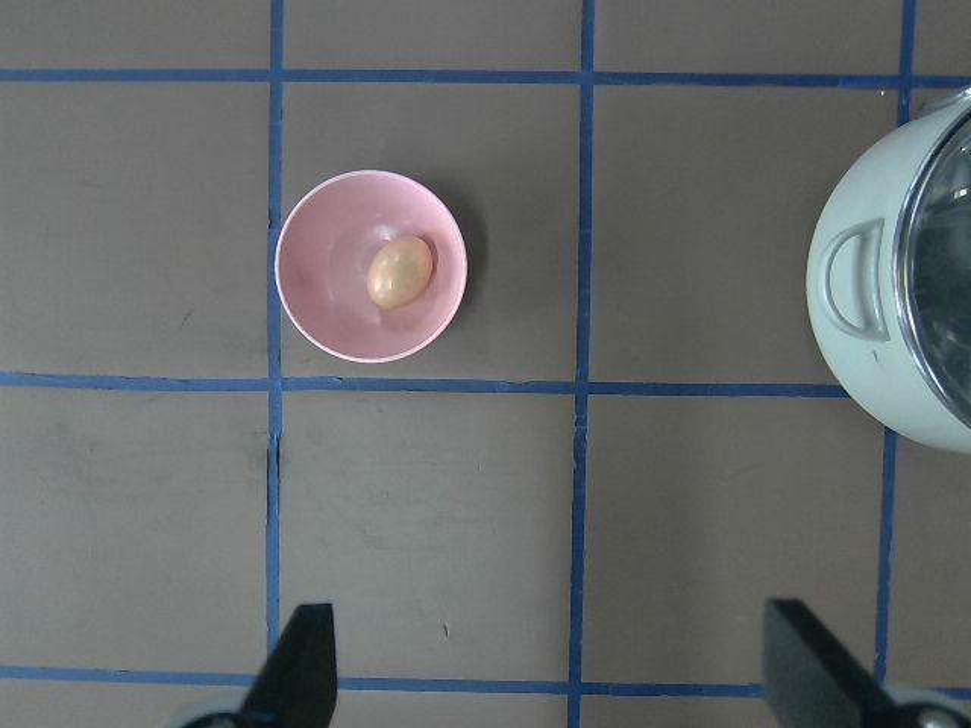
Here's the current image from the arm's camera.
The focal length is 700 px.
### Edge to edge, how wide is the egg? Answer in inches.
2 in

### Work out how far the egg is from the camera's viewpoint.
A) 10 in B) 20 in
B) 20 in

